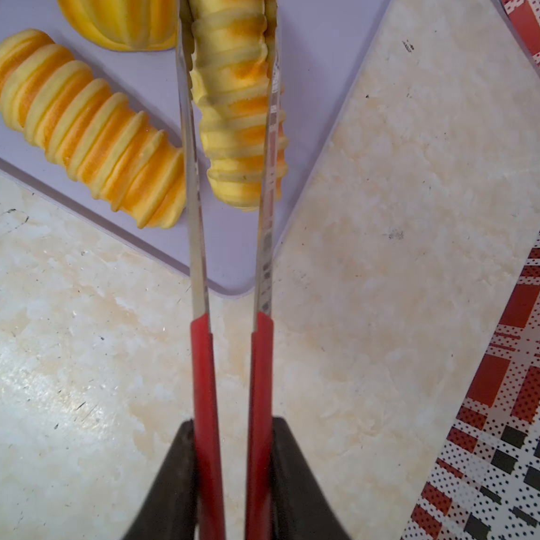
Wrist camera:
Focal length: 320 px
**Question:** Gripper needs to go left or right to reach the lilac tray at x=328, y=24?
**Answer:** Right

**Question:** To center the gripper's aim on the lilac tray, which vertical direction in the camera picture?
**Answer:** Up

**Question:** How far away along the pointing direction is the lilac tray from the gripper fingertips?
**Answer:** Roughly 0.303 meters

